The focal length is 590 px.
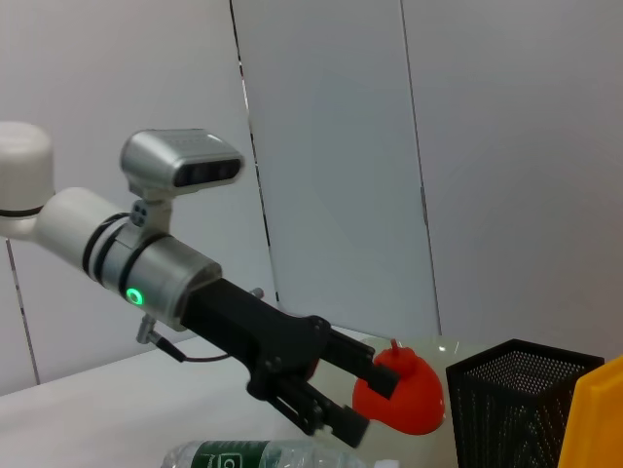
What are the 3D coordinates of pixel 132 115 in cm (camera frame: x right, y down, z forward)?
(-28.4, -18.4, 91.0)

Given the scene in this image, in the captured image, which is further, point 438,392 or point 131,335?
point 131,335

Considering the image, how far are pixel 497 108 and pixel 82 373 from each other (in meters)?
0.682

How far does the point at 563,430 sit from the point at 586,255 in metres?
0.245

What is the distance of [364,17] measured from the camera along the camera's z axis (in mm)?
728

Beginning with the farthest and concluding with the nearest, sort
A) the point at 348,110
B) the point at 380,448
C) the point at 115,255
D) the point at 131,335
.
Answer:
the point at 131,335 > the point at 348,110 > the point at 380,448 > the point at 115,255

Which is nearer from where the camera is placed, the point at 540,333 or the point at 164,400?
the point at 540,333

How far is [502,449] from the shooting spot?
373 millimetres

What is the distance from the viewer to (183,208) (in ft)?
3.152

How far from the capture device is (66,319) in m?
0.879

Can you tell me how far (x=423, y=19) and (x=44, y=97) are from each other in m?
0.540

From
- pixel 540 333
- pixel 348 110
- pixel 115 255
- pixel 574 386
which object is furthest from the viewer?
pixel 348 110

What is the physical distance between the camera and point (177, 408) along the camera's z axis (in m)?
0.691

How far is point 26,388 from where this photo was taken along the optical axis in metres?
0.852

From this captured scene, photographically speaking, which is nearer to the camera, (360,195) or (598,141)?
(598,141)

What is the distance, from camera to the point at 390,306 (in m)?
0.809

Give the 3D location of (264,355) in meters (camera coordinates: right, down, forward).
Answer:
(-0.037, 0.082, 0.405)

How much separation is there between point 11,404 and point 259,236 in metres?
0.450

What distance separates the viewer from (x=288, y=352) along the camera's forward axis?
16.09 inches

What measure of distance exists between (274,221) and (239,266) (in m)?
0.098

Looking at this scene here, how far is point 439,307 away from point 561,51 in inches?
12.98

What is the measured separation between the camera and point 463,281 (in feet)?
2.258

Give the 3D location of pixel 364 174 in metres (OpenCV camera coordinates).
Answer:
(0.063, -0.083, 0.793)
